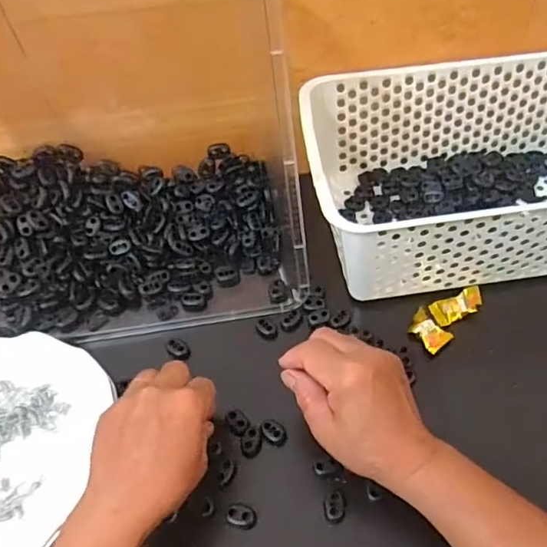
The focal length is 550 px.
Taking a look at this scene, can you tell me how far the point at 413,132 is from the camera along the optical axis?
0.58 m

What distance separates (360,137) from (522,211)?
0.21 m

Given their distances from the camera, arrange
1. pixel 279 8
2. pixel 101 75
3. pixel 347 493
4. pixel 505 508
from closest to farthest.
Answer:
pixel 505 508 < pixel 347 493 < pixel 279 8 < pixel 101 75

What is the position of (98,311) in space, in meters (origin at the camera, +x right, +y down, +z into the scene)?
(-0.156, 0.036, 0.520)

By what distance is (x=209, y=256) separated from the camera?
543 mm

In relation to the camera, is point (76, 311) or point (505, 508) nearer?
point (505, 508)

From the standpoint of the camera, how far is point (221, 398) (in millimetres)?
487

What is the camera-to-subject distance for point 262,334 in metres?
0.50

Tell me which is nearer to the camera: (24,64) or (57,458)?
(57,458)

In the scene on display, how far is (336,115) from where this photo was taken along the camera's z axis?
0.56m

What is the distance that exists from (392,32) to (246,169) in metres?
0.19

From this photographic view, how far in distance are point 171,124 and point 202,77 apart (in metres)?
0.06

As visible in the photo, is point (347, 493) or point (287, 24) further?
point (287, 24)

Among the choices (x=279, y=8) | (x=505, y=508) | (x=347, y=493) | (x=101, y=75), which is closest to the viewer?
(x=505, y=508)

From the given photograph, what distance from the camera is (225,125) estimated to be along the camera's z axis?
0.58m

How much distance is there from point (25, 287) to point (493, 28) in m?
0.49

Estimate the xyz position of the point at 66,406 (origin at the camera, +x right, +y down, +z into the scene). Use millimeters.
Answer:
(-164, 107, 458)

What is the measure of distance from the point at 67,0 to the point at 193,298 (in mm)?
266

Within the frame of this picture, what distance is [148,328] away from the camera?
513mm

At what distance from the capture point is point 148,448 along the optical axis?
1.154 feet

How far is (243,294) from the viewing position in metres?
0.52

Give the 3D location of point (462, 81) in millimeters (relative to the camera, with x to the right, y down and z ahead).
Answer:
(189, -191, 545)

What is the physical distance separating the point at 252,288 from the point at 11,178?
23.9cm
